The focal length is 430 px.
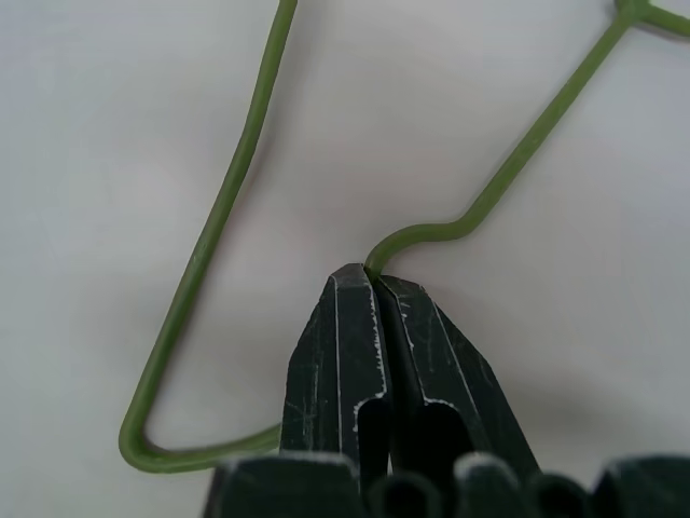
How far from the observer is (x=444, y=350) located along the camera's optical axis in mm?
65

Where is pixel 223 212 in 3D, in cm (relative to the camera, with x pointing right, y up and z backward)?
(-2.9, 1.1, -10.6)

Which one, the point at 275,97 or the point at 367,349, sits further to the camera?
the point at 275,97

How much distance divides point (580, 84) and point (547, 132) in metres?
0.017

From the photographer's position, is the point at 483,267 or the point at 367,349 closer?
the point at 367,349

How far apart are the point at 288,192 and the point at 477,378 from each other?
0.066 m

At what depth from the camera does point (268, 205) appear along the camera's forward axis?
10.7cm

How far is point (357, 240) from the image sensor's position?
108 millimetres

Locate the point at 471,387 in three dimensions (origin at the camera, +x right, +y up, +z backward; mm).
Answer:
(19, -19, -61)

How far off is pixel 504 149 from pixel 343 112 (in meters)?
0.043

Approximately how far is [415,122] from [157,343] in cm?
8.5

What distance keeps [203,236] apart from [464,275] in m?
0.065

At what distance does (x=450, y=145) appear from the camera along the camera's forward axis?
0.361ft

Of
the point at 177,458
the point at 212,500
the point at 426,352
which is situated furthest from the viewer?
the point at 177,458

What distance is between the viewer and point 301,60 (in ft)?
0.356

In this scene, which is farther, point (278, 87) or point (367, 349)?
point (278, 87)

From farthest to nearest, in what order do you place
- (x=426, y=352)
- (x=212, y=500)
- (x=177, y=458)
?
1. (x=177, y=458)
2. (x=426, y=352)
3. (x=212, y=500)

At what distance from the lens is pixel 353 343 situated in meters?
0.065

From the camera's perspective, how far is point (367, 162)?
0.110 meters

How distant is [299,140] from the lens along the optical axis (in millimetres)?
109

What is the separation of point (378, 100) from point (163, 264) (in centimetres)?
6.9

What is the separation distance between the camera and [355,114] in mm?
110

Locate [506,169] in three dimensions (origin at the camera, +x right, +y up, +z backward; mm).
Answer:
(43, 23, -110)
